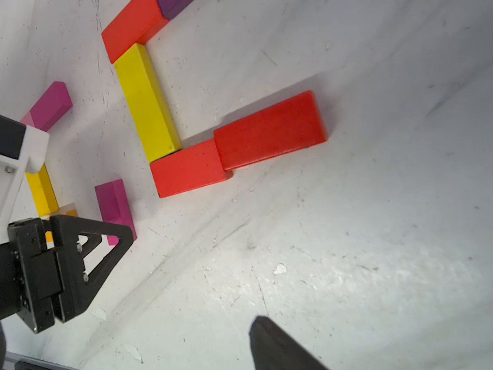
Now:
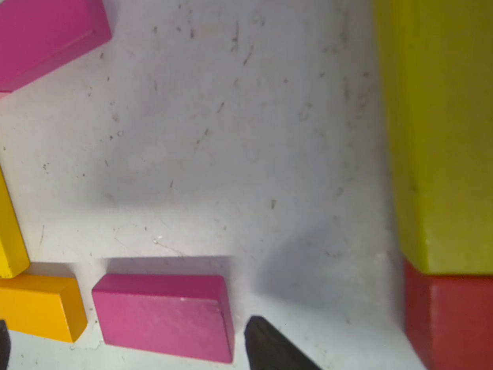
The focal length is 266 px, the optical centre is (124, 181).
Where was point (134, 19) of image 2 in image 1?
[77, 98]
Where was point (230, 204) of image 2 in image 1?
[114, 158]
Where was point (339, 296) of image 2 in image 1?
[149, 184]
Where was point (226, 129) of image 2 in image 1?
[107, 130]
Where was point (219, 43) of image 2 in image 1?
[99, 102]
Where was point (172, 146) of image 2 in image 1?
[95, 140]
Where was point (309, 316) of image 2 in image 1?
[144, 197]
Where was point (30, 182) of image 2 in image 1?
[55, 168]
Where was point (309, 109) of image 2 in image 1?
[125, 118]
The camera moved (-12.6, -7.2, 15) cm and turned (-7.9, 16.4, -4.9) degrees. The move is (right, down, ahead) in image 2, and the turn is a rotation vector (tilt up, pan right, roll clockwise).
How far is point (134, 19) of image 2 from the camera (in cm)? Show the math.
In image 1: (77, 98)
Lens distortion: small, but non-square pixels can throw off triangulation
Depth: about 10.5 cm
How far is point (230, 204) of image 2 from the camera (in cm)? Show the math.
In image 1: (114, 158)
Lens distortion: small
Without the rotation = (114, 158) rotated by (7.9, -16.4, 4.9) degrees = (37, 114)
Shift in x = 37 - 230 = -193 px
Pixels from centre = 37 - 124 = -87 px
Depth = (focal length * move right - pixels from centre * move ahead) / shift = (266 * (-12.6) - (-87) * 15) / (-193) = (-3351.6 - (-1305)) / (-193) = -2046.6 / (-193) = 10.6 cm
